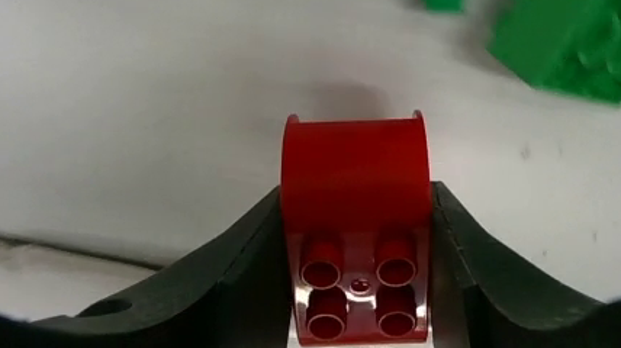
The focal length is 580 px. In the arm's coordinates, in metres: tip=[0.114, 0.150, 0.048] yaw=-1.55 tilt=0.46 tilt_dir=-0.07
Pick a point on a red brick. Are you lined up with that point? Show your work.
Red brick: pixel (356, 183)
Going straight down, the gripper lands at: (363, 195)
Error right in the image ≈ -0.001 m
Error up in the image ≈ 0.016 m
Image right, in the arm's axes = (cos(yaw), sin(yaw)) = (cos(-1.55), sin(-1.55)) = (0.021, -1.000)
Image up, in the arm's axes = (-sin(yaw), cos(yaw)) = (1.000, 0.021)
Move = error right × image right + error up × image up = -0.001 × (0.021, -1.000) + 0.016 × (1.000, 0.021) = (0.016, 0.001) m
New position = tip + move = (0.114, 0.150) + (0.016, 0.001) = (0.130, 0.151) m
Distance to move = √(0.016² + 0.001²) = 0.016 m
Lined up (within 0.02 m)? 0.016 < 0.02, so yes
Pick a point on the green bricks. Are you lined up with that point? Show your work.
Green bricks: pixel (584, 31)
Going straight down, the gripper lands at: (363, 195)
Error right in the image ≈ 0.054 m
Error up in the image ≈ 0.041 m
Image right, in the arm's axes = (cos(yaw), sin(yaw)) = (cos(-1.55), sin(-1.55)) = (0.021, -1.000)
Image up, in the arm's axes = (-sin(yaw), cos(yaw)) = (1.000, 0.021)
Move = error right × image right + error up × image up = 0.054 × (0.021, -1.000) + 0.041 × (1.000, 0.021) = (0.042, -0.053) m
New position = tip + move = (0.114, 0.150) + (0.042, -0.053) = (0.156, 0.097) m
Distance to move = √(0.042² + (-0.053)²) = 0.068 m
Lined up (within 0.02 m)? 0.068 ≥ 0.02, so no
